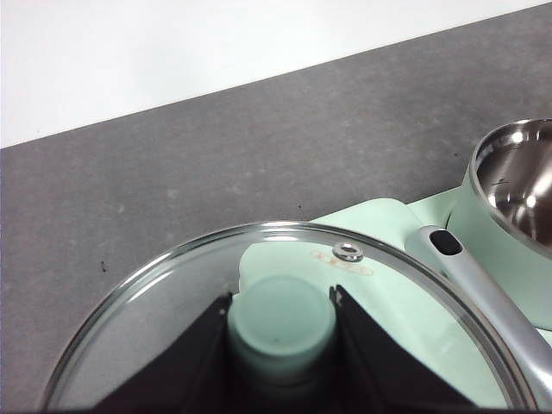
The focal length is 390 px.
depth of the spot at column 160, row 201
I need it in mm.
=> 495
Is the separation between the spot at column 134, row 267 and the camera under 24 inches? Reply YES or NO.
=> YES.
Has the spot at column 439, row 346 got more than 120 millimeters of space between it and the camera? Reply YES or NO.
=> YES.
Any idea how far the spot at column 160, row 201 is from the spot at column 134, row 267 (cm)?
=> 9.8
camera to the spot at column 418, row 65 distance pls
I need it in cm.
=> 66.6
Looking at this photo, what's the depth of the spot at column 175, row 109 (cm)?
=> 62.2
